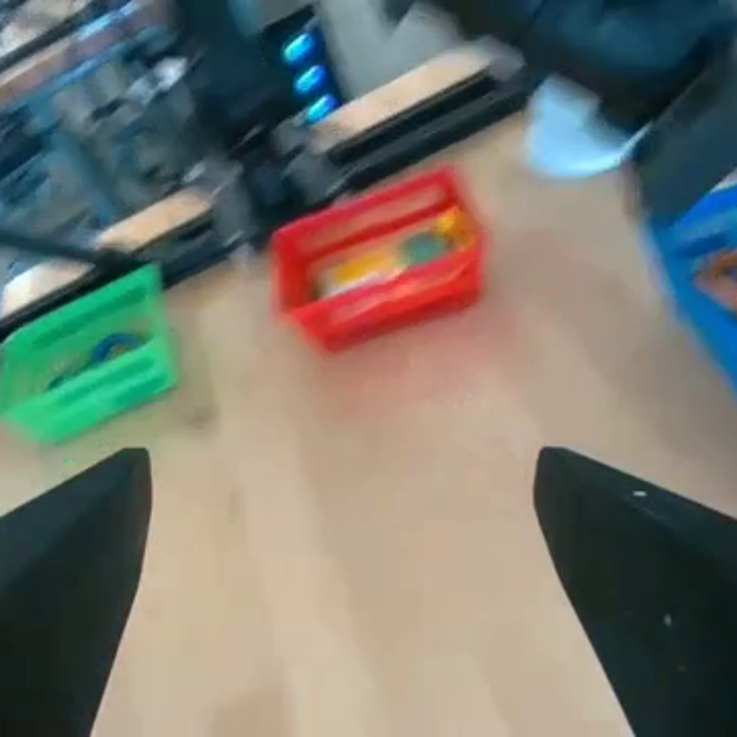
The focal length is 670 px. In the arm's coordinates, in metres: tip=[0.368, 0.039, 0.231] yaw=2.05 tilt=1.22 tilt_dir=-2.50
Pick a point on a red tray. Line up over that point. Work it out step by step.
Red tray: at (437, 287)
Going straight down, the gripper lands: below the picture
Gap right in the picture: about 0.009 m
Gap up in the picture: about 0.308 m
Picture right, in the arm's axes = (cos(yaw), sin(yaw)) = (cos(2.05), sin(2.05)) = (-0.461, 0.887)
Picture up, in the arm's axes = (-sin(yaw), cos(yaw)) = (-0.887, -0.461)
Move = gap right * picture right + gap up * picture up = 0.009 * (-0.461, 0.887) + 0.308 * (-0.887, -0.461) = (-0.277, -0.134) m
New position = tip + move = (0.368, 0.039) + (-0.277, -0.134) = (0.091, -0.095) m
Distance to move = sqrt((-0.277)^2 + (-0.134)^2) = 0.308 m
Lined up before moving (within 0.02 m)? 0.308 >= 0.02, so no
